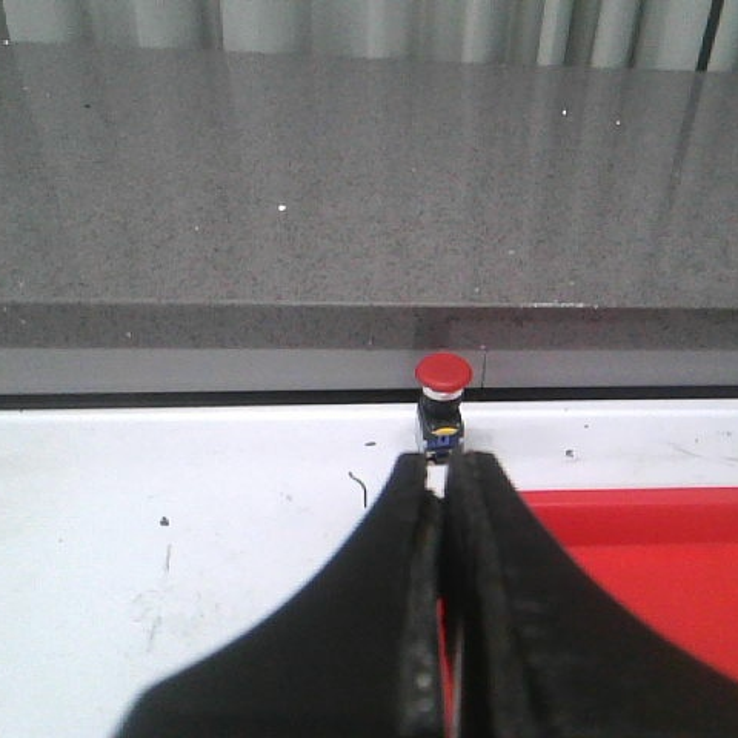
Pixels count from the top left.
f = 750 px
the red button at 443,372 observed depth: 20 inches
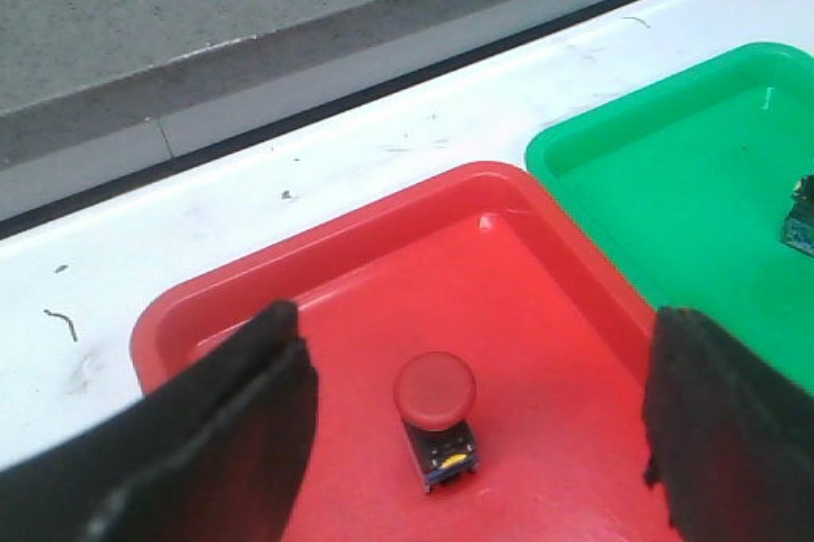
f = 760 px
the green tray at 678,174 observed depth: 22 inches
